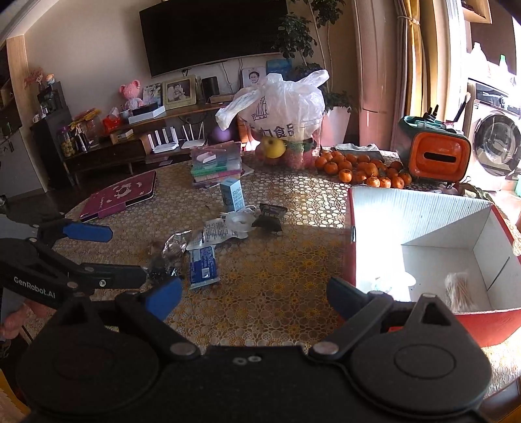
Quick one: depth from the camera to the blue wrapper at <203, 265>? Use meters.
approx. 0.382m
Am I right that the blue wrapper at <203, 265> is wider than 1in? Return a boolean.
true
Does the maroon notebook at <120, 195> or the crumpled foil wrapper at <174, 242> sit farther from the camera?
the maroon notebook
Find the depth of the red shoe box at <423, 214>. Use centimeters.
approx. 32.3cm
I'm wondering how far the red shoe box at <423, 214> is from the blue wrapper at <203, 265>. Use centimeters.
approx. 36.9cm
